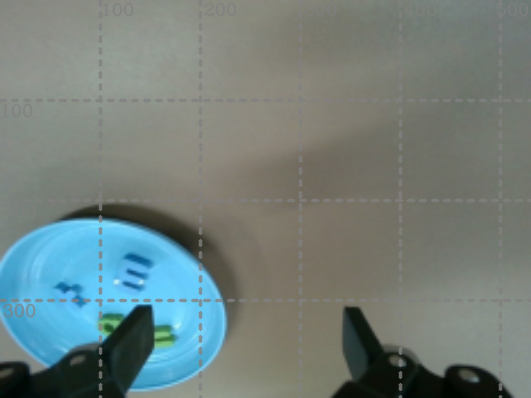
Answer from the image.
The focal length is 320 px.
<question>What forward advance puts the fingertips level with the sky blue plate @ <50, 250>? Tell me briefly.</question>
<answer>4.4 in more.</answer>
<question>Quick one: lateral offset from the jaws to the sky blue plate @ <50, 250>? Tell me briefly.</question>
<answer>7.0 in left.</answer>
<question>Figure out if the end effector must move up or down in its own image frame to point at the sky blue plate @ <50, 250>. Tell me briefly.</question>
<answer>Up, in its own frame.</answer>
